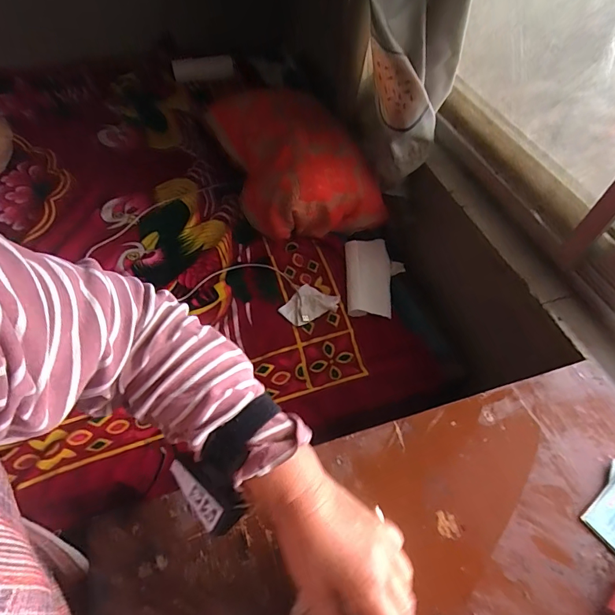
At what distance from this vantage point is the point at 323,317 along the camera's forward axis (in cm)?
79.0

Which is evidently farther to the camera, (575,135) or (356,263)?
(356,263)

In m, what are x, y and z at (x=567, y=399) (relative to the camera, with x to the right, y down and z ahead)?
(0.320, 0.113, 0.498)

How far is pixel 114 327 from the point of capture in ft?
0.920

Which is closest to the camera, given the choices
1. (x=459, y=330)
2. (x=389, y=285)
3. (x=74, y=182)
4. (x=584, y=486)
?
(x=584, y=486)

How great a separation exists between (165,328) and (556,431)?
17.64 inches

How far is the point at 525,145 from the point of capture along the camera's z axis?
26.06 inches

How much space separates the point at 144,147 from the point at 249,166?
0.374 meters

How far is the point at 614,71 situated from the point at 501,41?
223mm

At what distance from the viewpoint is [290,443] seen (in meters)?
0.299

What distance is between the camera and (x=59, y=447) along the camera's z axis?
25.59 inches

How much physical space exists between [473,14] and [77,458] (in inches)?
38.62

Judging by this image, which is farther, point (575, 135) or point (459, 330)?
point (459, 330)

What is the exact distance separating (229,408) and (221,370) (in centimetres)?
3.1

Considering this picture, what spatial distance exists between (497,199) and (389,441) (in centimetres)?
59.6

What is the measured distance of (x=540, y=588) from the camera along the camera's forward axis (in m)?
0.375

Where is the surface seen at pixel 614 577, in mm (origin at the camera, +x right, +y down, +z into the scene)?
(291, 256, 384)

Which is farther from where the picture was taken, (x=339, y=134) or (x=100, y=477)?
(x=339, y=134)

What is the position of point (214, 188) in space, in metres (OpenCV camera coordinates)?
(-0.244, -0.311, 1.061)

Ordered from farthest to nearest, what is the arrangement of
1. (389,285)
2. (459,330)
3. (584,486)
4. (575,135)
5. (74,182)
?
(74,182) > (389,285) > (459,330) > (575,135) > (584,486)

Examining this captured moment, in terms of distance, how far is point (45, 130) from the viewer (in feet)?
3.875

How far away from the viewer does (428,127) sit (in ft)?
2.505

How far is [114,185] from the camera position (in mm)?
1047
